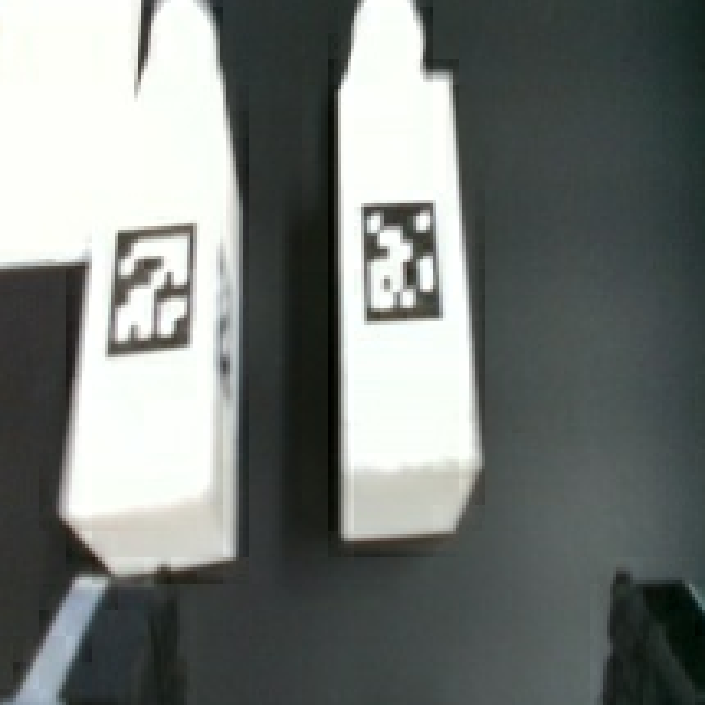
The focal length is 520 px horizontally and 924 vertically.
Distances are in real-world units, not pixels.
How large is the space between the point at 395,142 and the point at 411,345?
3.4 centimetres

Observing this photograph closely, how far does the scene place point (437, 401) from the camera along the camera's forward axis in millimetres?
117

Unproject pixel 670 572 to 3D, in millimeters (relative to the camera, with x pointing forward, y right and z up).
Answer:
(140, 86, -34)

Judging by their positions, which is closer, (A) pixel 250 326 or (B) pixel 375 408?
(B) pixel 375 408

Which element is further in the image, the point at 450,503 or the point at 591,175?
the point at 591,175

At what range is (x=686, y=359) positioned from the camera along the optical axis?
0.157 metres

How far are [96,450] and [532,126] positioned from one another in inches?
5.69

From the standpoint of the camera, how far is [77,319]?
154 mm

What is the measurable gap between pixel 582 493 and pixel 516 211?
54 millimetres

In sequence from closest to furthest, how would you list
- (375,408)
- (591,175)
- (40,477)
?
(375,408), (40,477), (591,175)

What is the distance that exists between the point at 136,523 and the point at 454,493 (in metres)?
0.072

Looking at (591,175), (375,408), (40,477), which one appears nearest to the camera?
(375,408)

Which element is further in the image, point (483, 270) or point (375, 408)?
point (483, 270)

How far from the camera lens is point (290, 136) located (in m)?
0.172

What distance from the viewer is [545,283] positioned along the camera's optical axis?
16.2 centimetres

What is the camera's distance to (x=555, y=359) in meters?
0.155

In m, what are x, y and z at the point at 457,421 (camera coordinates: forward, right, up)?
(0.116, 0.024, -0.009)

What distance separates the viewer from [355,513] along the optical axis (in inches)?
4.98

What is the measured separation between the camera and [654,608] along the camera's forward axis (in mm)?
76

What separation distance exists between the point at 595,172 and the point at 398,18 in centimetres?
7.5

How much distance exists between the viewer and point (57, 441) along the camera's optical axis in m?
0.144

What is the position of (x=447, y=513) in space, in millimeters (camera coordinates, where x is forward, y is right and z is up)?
(130, 24, -23)

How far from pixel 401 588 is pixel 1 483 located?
0.355 ft
